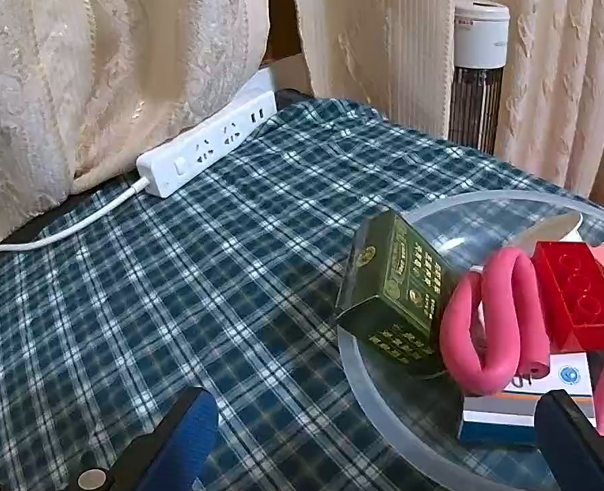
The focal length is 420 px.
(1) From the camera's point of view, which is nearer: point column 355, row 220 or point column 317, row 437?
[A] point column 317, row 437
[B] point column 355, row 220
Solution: A
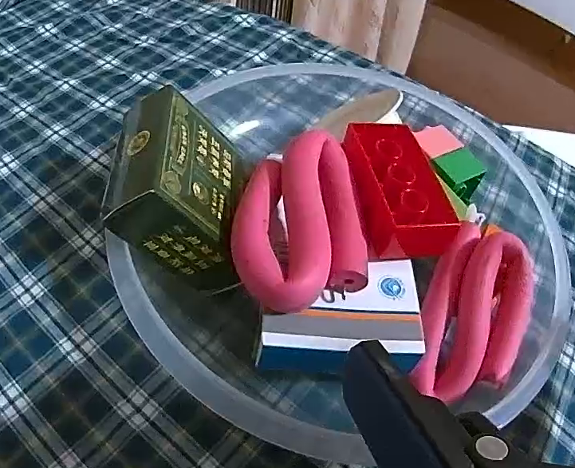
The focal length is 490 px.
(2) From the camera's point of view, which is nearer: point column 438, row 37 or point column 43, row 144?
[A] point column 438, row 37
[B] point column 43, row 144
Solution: B
